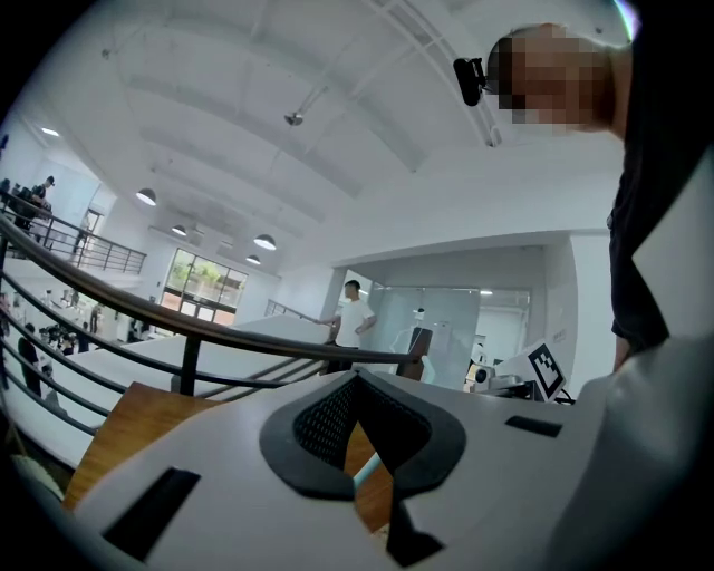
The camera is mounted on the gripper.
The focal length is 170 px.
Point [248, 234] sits 5615mm from the camera.
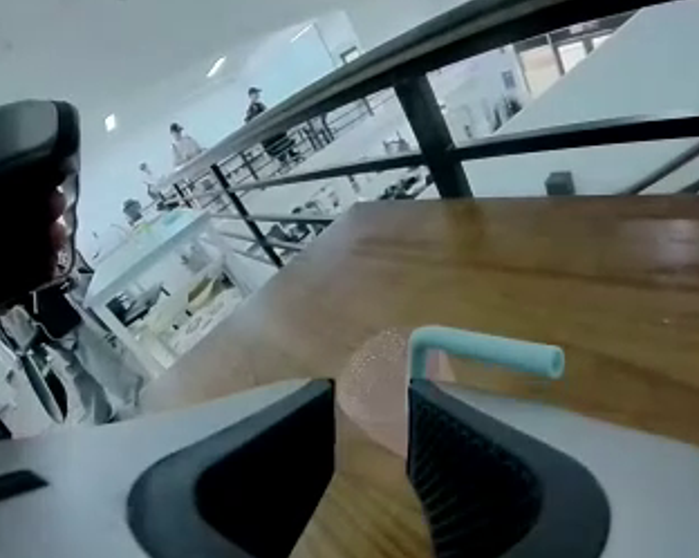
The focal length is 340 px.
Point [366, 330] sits 443mm from the camera.
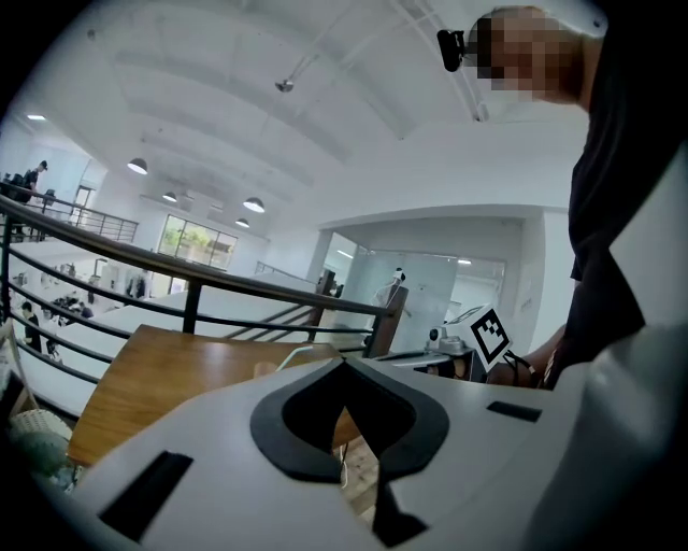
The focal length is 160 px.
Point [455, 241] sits 2826mm from the camera.
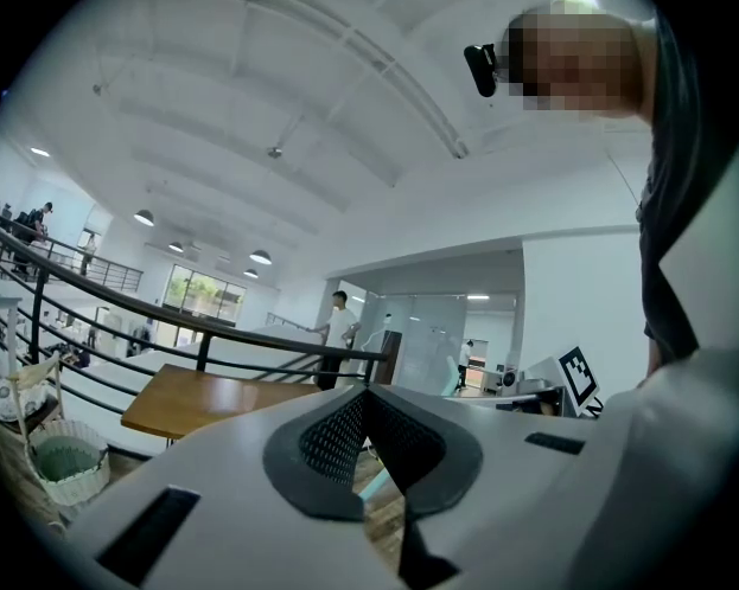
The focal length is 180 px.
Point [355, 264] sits 2872mm from the camera.
